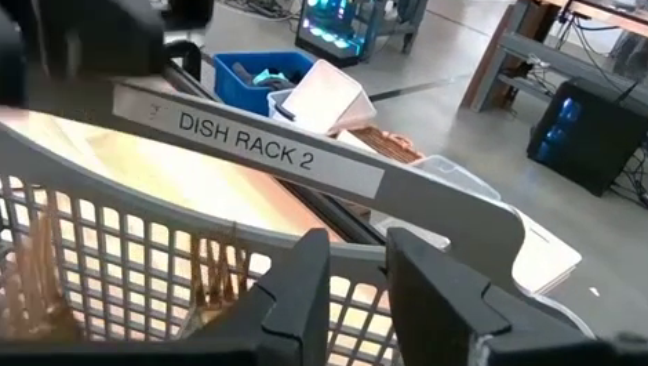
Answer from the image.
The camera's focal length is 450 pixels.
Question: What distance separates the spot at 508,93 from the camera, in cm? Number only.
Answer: 322.0

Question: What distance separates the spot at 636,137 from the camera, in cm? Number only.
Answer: 234.9

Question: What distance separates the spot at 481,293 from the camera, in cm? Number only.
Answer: 7.2

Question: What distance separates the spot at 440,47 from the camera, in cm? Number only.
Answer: 417.5

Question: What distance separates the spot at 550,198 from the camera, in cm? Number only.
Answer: 240.2

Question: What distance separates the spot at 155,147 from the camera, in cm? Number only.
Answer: 49.1

